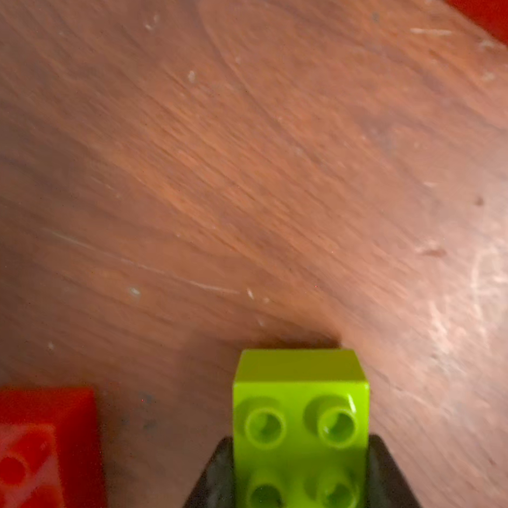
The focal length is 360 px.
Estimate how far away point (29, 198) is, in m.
0.10
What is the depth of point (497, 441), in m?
0.12
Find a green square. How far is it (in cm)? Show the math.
Position in the image: (298, 391)
Endpoints: (234, 451), (366, 451)
Apparent size = 366 - 234 = 132 px
Actual size ≈ 2.9 cm
Distance from the camera = focal length · actual size / apparent size = 360 · 2.9 / 132 = 7.9 cm
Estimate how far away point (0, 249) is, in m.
0.11
